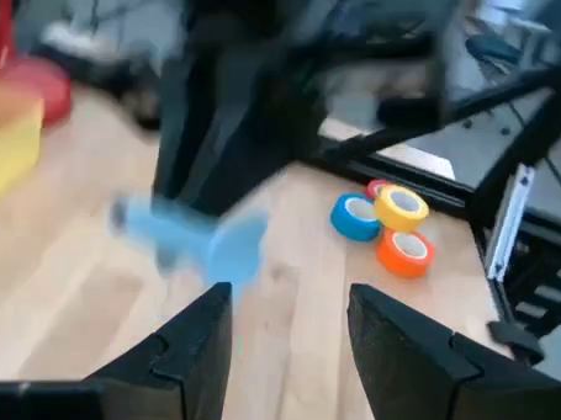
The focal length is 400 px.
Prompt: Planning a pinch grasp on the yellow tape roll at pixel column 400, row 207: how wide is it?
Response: About 2.3 in

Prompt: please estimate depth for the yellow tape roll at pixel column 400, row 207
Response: About 19.1 in

